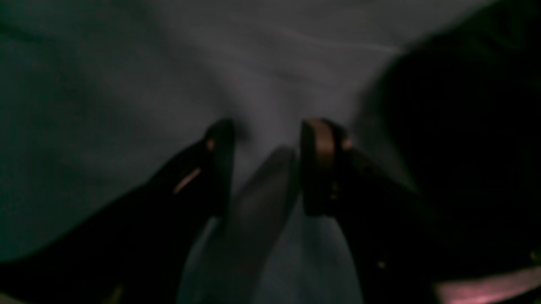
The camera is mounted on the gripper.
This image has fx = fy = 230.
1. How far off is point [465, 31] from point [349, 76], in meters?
around 0.08 m
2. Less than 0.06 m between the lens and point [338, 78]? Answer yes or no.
no
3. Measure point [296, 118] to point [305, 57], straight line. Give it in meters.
around 0.03 m
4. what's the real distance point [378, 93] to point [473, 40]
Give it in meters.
around 0.07 m
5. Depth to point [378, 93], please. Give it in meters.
around 0.13 m
